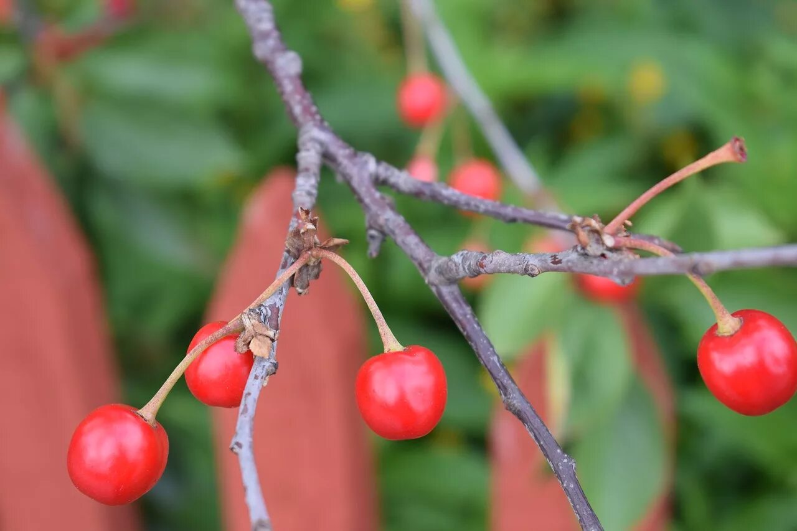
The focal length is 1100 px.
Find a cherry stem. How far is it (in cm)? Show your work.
Position in the image: (213, 338)
Edge pixels: (139, 414), (309, 251)
Span in pixels = √((309 − 139)² + (414 − 251)²) = 236 px
Actual span ≈ 2.1 cm
Distance from the camera = focal length × actual span / span in pixels = 1100 × 2.1 / 236 = 9.8 cm
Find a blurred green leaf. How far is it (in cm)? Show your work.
Position in the image: (157, 146)
Edge pixels: (82, 131), (241, 162)
Span in pixels = √((241 − 82)² + (162 − 131)²) = 162 px
Actual span ≈ 3.8 cm
Distance from the camera = focal length × actual span / span in pixels = 1100 × 3.8 / 162 = 25.8 cm
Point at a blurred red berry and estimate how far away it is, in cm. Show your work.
Position in the image: (606, 289)
Edge pixels: (576, 284), (636, 293)
Span in pixels = √((636 − 576)² + (293 − 284)²) = 61 px
Actual span ≈ 1.1 cm
Distance from the camera = focal length × actual span / span in pixels = 1100 × 1.1 / 61 = 19.8 cm
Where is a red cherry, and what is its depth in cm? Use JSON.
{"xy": [116, 454], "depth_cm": 10.3}
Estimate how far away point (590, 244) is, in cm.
9.4
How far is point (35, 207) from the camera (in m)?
0.20
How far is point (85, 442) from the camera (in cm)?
10.4
